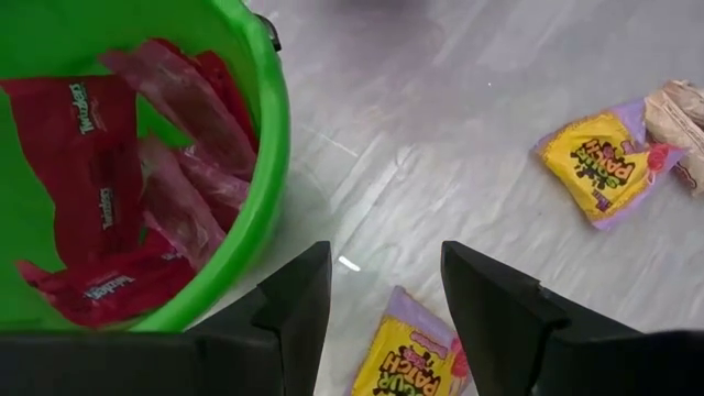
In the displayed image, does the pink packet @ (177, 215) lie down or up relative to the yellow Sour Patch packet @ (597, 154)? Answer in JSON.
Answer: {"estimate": "down"}
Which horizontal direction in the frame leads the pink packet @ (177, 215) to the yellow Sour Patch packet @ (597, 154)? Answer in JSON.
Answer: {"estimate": "right"}
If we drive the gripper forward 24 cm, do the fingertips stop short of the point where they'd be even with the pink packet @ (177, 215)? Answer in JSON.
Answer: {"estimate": false}
